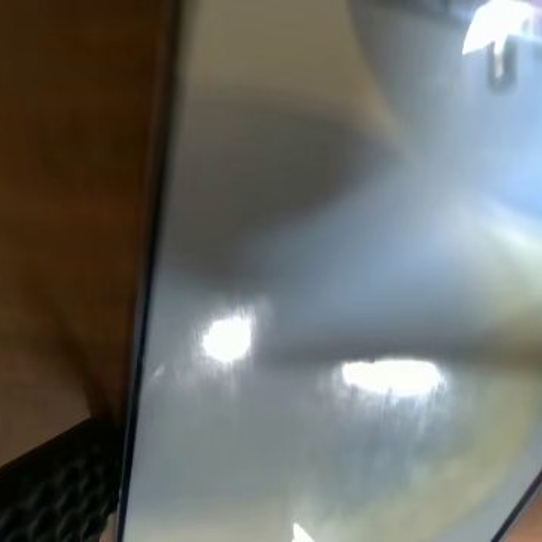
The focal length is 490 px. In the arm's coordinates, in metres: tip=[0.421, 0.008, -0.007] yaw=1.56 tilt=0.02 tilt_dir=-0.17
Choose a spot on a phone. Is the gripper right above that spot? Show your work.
Phone: pixel (458, 173)
Spot straight below the gripper: (323, 444)
Gap right in the image ~ 0.019 m
Gap up in the image ~ 0.054 m
Image right, in the arm's axes = (cos(yaw), sin(yaw)) = (cos(1.56), sin(1.56)) = (0.011, 1.000)
Image up, in the arm's axes = (-sin(yaw), cos(yaw)) = (-1.000, 0.011)
Move = gap right * image right + gap up * image up = 0.019 * (0.011, 1.000) + 0.054 * (-1.000, 0.011) = (-0.054, 0.020) m
Target = tip + move = (0.421, 0.008) + (-0.054, 0.020) = (0.367, 0.028) m
Length of the move = sqrt((-0.054)**2 + 0.020**2) = 0.058 m
Lined up (within 0.02 m)? 0.058 >= 0.02, so no
